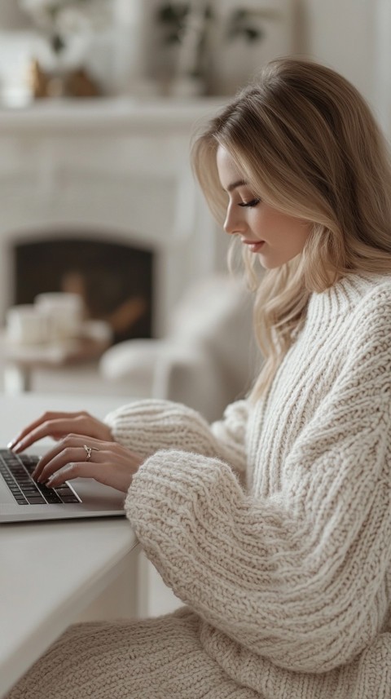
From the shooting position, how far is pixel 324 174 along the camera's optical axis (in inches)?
39.2

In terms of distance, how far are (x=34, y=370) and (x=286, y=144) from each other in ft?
8.19

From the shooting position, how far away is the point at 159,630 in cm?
94

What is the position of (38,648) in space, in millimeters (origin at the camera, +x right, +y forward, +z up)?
(-122, 681, -233)

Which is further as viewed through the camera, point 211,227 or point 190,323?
point 211,227

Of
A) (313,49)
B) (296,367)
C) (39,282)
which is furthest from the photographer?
(39,282)

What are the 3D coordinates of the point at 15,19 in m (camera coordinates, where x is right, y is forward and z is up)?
(-0.74, 3.60, 1.36)

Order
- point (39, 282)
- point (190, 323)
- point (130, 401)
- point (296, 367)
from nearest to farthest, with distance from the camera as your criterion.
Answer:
point (296, 367), point (130, 401), point (190, 323), point (39, 282)

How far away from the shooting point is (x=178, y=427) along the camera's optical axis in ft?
3.74

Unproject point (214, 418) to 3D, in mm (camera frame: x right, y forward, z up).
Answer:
(55, 2502, -196)

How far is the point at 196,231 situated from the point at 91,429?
2926 mm

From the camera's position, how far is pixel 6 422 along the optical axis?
1.32 meters

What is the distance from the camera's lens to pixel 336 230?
39.9 inches

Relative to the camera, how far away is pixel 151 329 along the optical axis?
13.7 feet

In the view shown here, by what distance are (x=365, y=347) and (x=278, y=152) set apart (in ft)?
0.86

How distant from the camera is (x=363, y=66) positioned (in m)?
3.51

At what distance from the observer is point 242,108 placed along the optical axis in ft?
3.40

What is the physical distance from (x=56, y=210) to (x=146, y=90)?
759 millimetres

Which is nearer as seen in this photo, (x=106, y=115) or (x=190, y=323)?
(x=190, y=323)

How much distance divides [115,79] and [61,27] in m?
0.32

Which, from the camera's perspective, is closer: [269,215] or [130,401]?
[269,215]

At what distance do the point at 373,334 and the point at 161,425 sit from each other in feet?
1.19

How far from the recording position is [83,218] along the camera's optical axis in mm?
4113
